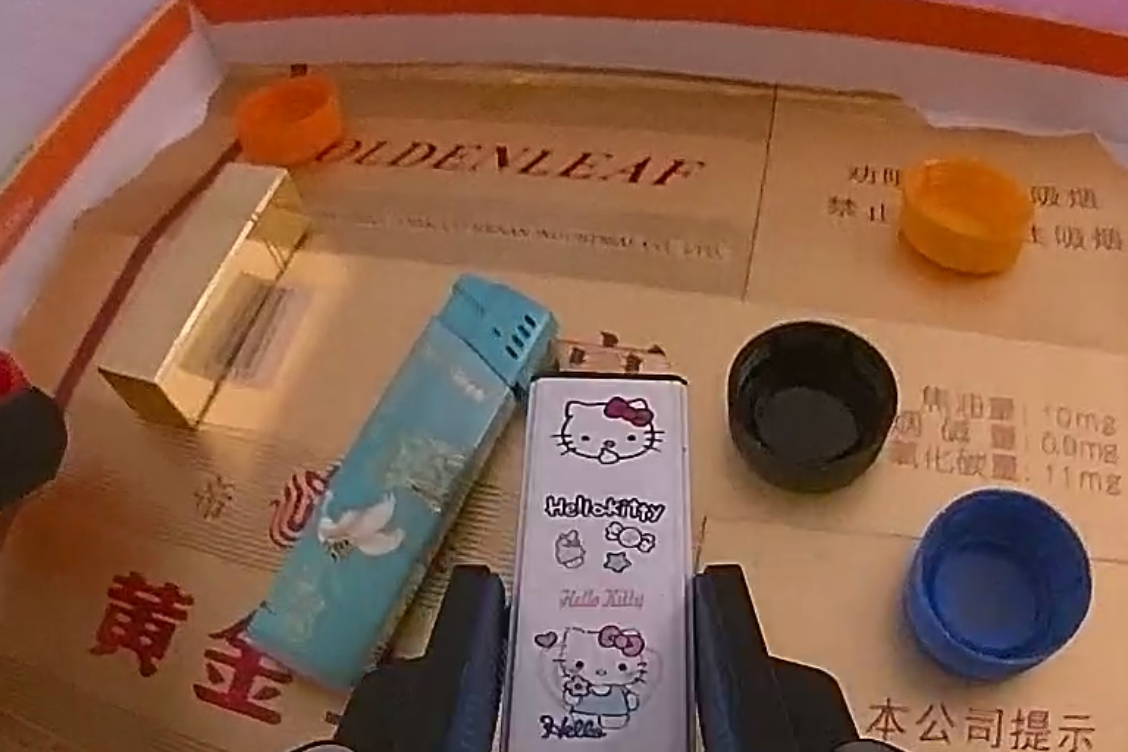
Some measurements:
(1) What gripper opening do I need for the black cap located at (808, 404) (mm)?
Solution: Approx. 30 millimeters.
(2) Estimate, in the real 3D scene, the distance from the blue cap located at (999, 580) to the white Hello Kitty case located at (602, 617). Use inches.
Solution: Approx. 2.8 inches.
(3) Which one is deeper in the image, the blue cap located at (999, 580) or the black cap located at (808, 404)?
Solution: The black cap.
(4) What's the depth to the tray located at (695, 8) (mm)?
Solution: Approx. 228 millimeters.
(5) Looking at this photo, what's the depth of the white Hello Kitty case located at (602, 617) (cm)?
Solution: Approx. 11.8 centimeters.
